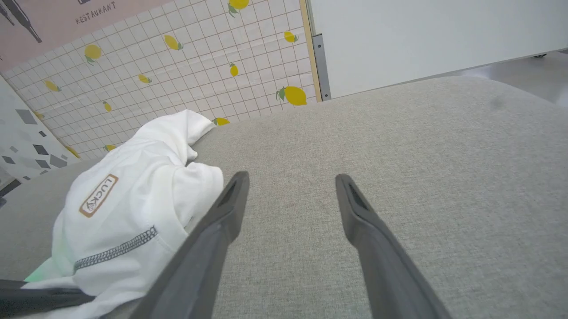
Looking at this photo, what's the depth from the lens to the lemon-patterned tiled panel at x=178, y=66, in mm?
Looks like 821 millimetres.
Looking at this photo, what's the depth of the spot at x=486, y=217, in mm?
Looks like 162 millimetres.
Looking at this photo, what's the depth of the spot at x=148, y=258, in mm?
Looks like 173 millimetres.
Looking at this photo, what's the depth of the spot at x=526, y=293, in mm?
Looks like 121 millimetres.
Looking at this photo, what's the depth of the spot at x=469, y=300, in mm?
Looks like 126 millimetres.
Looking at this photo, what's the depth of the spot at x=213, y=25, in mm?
Looks like 742 millimetres.
